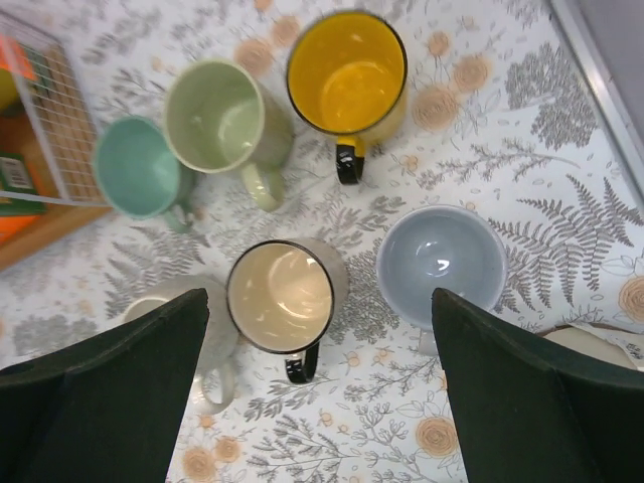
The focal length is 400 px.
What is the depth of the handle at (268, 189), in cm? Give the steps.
Actual size ≈ 3.9 cm
Opposite edges: (251, 163), (279, 205)
Size in pixels = sqrt((279 - 251)^2 + (205 - 163)^2) = 50 px
Distance from the camera = focal length * actual size / size in pixels = 400 * 3.9 / 50 = 31.2 cm
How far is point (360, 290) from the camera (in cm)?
37.7
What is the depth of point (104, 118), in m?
0.43
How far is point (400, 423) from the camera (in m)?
0.38
